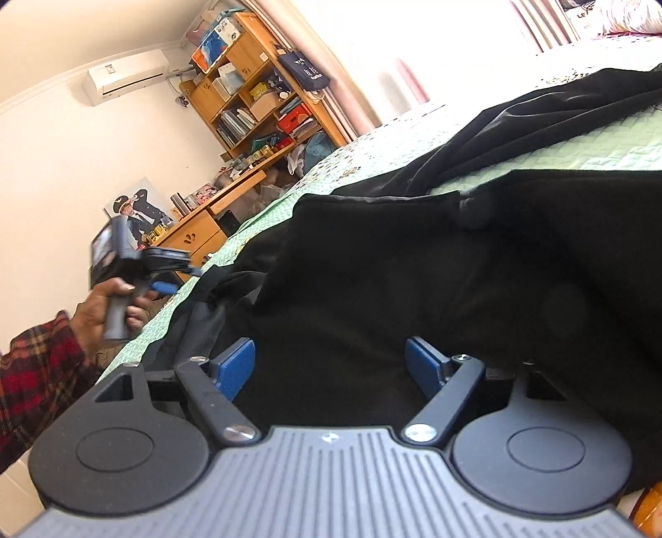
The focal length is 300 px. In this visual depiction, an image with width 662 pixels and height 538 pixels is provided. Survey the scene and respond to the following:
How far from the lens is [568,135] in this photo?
213 mm

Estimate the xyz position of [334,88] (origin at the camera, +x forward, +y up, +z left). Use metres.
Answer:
(2.137, 1.413, -0.014)

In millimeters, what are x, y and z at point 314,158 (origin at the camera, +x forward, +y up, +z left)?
(2326, 870, 138)

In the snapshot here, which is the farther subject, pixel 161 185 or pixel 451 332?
pixel 161 185

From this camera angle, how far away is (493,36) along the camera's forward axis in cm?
150.7

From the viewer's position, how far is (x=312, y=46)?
196.7 centimetres

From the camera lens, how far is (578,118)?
0.200 metres

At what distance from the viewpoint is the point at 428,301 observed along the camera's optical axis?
0.555 feet

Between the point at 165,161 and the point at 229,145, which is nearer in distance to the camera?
the point at 165,161

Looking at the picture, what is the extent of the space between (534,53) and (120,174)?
3075 millimetres

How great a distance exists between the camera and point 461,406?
6.6 centimetres

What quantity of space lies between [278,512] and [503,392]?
7.1 centimetres

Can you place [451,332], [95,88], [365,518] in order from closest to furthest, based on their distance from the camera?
[365,518] < [451,332] < [95,88]

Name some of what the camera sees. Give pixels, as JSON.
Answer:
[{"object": "red plaid sleeve", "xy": [37, 373]}, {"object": "black garment", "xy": [414, 265]}]

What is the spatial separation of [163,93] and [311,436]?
10.147 feet

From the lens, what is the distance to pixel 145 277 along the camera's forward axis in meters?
0.412

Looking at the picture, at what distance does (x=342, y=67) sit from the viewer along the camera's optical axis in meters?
2.002

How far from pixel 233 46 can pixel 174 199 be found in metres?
1.354
